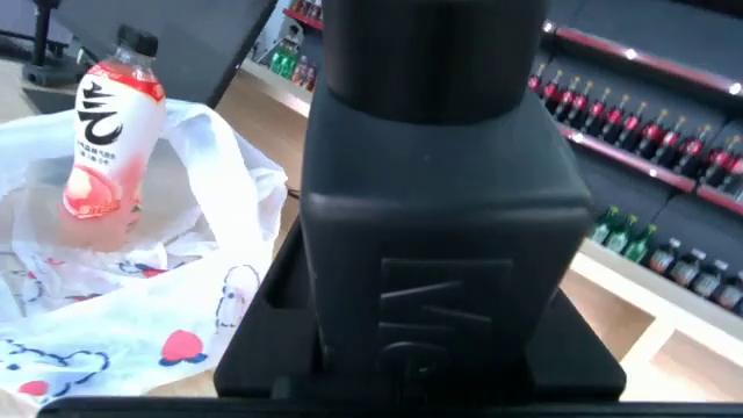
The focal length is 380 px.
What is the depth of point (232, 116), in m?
0.774
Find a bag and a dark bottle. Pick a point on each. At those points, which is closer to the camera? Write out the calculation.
Bag: pixel (120, 319), depth: about 27.1 cm
Dark bottle: pixel (628, 138), depth: about 167.8 cm
Depths: 27.1 < 167.8
Closer to the camera: bag
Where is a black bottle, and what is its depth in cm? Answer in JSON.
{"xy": [685, 272], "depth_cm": 156.7}
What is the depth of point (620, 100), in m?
1.743
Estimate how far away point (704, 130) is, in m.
1.595
